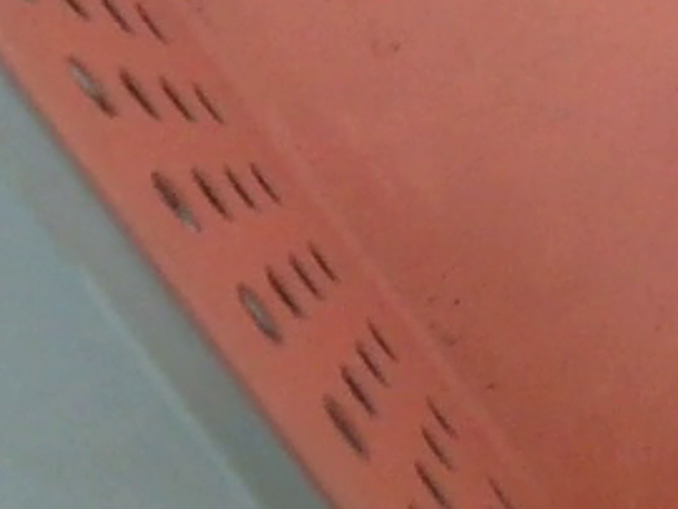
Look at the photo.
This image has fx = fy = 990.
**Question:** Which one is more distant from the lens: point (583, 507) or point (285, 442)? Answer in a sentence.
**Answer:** That would be point (583, 507).

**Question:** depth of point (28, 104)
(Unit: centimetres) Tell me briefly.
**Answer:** Close to 8.6 centimeters.

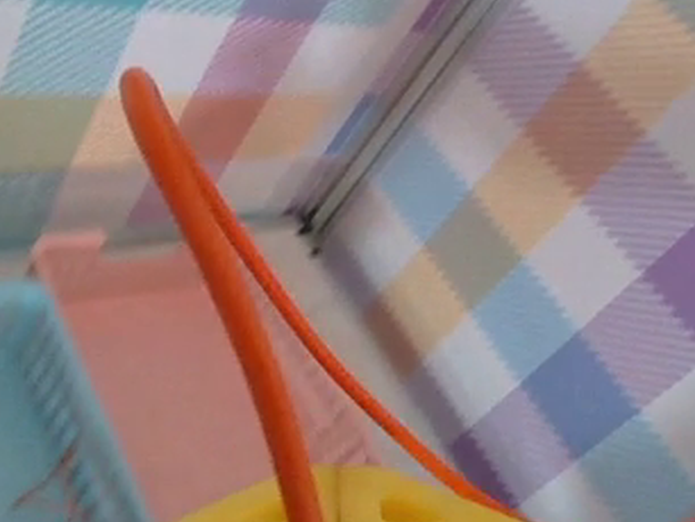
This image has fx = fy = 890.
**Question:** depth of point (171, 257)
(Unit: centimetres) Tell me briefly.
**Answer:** Close to 78.6 centimeters.

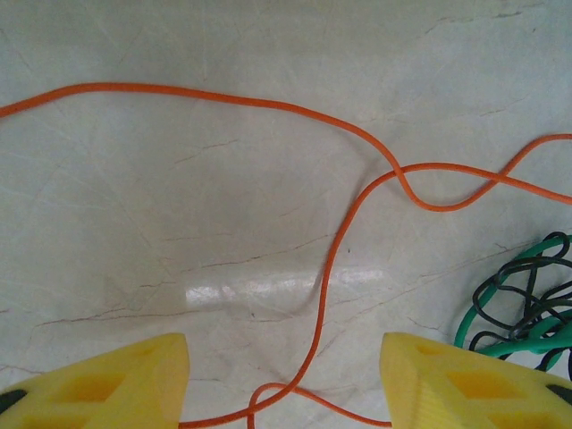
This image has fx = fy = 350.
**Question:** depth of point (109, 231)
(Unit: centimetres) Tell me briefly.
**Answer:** Close to 9.0 centimeters.

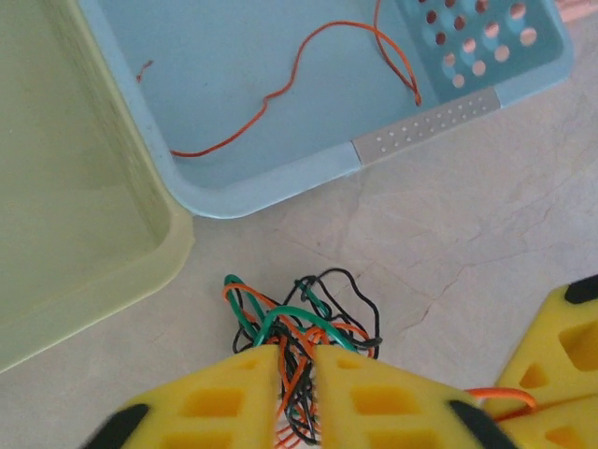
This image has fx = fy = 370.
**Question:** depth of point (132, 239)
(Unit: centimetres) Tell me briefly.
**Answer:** Close to 18.0 centimeters.

